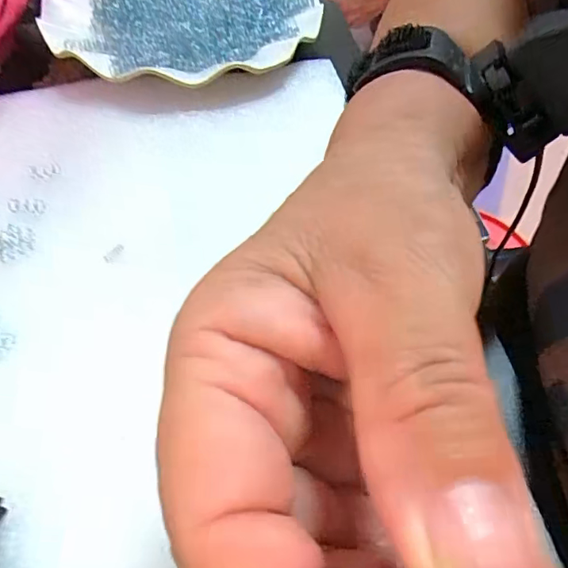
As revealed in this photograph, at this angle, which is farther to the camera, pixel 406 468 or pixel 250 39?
pixel 250 39

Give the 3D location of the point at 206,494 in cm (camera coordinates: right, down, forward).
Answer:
(-1.2, 3.3, 8.2)

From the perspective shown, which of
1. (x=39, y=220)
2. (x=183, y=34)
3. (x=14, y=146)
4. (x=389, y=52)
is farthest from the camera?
(x=183, y=34)

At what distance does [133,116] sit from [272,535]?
27.6 centimetres

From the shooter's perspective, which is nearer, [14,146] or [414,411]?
[414,411]

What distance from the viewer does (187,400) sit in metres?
0.090

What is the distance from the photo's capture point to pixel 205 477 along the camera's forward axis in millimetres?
83

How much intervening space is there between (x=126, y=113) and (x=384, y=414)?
27.9 centimetres

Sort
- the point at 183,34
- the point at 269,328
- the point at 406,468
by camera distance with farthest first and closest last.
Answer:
the point at 183,34 > the point at 269,328 > the point at 406,468

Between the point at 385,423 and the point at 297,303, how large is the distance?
0.033 m

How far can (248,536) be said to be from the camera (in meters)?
0.079

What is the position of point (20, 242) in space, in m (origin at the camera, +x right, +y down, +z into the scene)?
(-0.124, -0.020, 0.249)

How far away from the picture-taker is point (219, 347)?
9.5cm

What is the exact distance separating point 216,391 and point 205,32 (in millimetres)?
316

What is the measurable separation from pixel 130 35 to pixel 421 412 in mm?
356

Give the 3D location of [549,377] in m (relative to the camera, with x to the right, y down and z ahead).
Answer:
(0.096, 0.034, 0.180)

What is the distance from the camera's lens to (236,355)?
0.312ft

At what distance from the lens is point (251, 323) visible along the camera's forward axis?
98mm

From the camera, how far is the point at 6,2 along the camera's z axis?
12.33 inches

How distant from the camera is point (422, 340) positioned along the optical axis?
3.19 inches

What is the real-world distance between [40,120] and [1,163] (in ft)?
0.119

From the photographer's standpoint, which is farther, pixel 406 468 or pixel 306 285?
pixel 306 285

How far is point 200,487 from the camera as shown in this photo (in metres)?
0.082
